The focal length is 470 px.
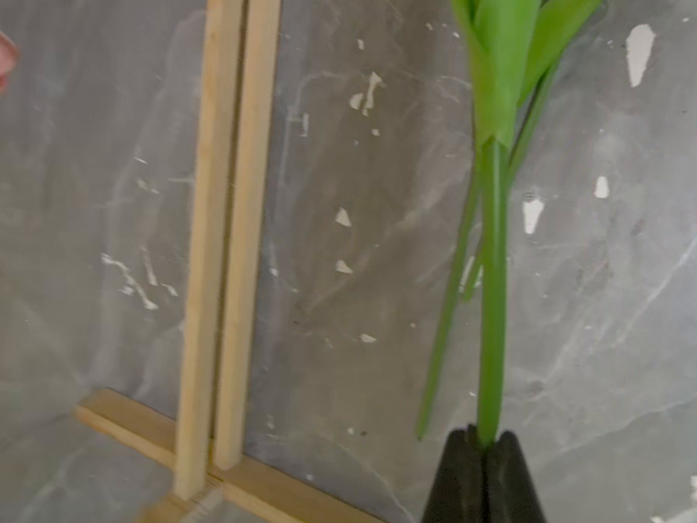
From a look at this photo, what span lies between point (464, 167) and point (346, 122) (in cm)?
7.9

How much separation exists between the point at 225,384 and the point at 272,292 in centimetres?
5.9

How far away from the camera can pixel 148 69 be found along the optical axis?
1.193 feet

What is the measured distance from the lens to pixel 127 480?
18.29 inches

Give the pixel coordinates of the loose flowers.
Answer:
(506, 3)

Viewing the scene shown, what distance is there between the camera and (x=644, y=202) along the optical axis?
20.0 centimetres

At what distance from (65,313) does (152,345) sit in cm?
9.7

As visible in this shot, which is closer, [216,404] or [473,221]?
[473,221]

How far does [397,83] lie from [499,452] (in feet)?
0.708

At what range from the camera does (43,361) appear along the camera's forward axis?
1.624 feet

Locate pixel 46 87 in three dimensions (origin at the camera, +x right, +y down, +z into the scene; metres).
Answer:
(-0.226, -0.131, 0.425)

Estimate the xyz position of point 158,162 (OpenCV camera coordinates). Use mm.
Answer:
(-129, -69, 376)

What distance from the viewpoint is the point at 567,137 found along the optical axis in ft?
0.701

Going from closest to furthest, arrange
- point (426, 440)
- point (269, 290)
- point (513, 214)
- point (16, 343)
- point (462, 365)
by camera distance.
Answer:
point (513, 214) → point (462, 365) → point (426, 440) → point (269, 290) → point (16, 343)

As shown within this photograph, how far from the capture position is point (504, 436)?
9.1cm

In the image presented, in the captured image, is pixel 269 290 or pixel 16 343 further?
pixel 16 343

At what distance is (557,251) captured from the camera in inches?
9.02

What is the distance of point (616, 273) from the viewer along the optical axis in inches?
8.45
